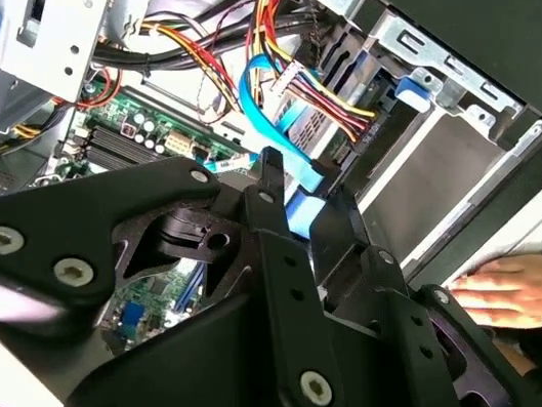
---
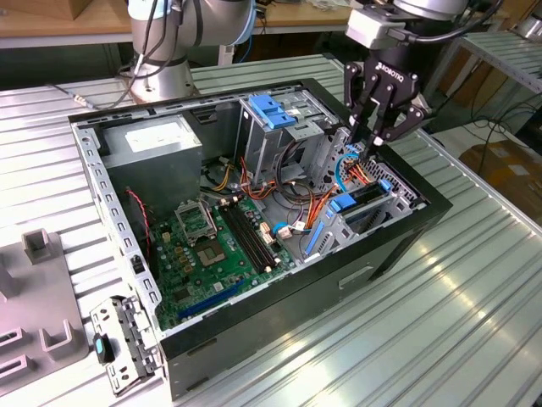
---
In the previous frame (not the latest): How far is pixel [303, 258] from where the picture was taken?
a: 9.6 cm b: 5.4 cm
a
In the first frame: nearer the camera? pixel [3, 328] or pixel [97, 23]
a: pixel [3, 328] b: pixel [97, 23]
a
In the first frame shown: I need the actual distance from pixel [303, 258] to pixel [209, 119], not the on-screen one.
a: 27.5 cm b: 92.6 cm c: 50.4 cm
a
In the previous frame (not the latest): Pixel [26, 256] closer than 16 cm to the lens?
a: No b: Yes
b
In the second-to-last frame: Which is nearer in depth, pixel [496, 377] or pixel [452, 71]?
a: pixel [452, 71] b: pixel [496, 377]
b
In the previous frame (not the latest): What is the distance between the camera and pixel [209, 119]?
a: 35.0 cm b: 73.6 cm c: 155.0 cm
a
